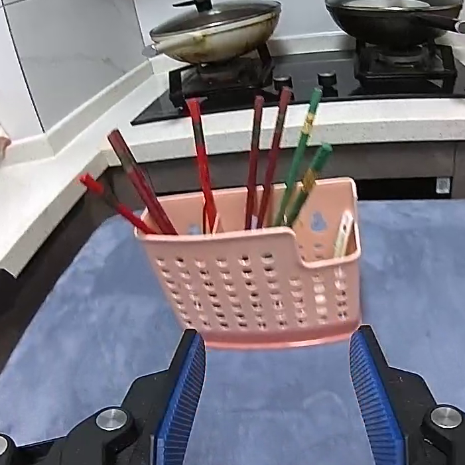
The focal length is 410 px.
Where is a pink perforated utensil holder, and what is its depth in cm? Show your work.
Position in the image: (276, 285)
Edges: (157, 277), (360, 257)
Size in pixels = sqrt((360 - 157)^2 + (277 - 257)^2) = 204 px
Physical size: about 18.0 cm
Depth = focal length * physical size / size in pixels = 410 * 18.0 / 204 = 36.2 cm
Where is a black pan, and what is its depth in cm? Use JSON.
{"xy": [401, 16], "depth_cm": 70.7}
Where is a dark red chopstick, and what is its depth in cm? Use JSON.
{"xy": [88, 180], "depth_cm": 27.6}
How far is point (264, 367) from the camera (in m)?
0.385
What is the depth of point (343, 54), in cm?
104.9
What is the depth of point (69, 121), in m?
0.832
